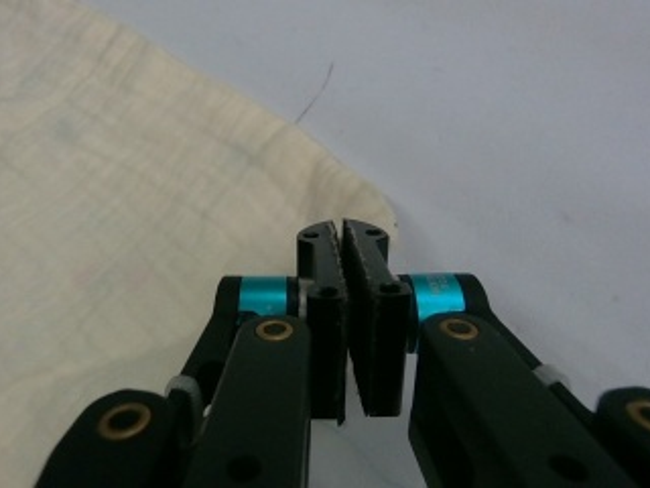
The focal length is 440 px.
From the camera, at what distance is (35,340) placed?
0.134m

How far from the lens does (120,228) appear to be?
146 millimetres

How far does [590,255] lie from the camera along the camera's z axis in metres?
0.120

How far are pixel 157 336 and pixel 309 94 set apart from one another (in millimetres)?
96

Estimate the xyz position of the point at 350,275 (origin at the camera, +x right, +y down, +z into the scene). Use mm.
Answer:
(5, 7, 97)

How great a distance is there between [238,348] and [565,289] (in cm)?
9.1

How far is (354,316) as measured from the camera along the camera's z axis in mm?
92

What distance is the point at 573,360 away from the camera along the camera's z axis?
0.364ft

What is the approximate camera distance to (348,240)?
10.3 centimetres

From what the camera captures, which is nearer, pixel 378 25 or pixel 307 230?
pixel 307 230

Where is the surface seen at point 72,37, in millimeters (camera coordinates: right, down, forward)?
(-115, -94, 192)

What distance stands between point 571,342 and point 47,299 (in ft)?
0.507

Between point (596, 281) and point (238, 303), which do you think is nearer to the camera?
point (238, 303)

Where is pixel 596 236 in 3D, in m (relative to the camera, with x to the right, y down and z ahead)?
(0.072, -0.002, 0.122)

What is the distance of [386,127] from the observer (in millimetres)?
146

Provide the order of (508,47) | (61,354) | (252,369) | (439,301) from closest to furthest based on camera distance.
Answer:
(252,369), (439,301), (61,354), (508,47)

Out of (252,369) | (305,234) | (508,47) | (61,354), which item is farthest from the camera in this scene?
(508,47)

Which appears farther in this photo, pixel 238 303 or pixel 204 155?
pixel 204 155

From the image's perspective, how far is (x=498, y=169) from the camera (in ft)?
0.440

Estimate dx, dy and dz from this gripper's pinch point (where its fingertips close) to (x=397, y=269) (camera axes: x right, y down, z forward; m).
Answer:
(0.020, 0.001, 0.012)

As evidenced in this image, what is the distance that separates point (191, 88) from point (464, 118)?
0.100 m

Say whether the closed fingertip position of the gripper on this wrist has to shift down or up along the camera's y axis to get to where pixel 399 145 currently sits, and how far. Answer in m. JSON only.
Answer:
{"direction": "up", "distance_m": 0.038}

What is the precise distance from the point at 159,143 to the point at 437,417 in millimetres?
135

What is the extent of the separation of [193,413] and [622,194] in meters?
0.124

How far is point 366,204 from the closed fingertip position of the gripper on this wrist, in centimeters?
3.2

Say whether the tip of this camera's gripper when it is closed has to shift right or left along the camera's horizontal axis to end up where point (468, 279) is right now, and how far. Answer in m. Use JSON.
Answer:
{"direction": "right", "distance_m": 0.027}

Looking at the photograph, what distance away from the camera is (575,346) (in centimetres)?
11.2
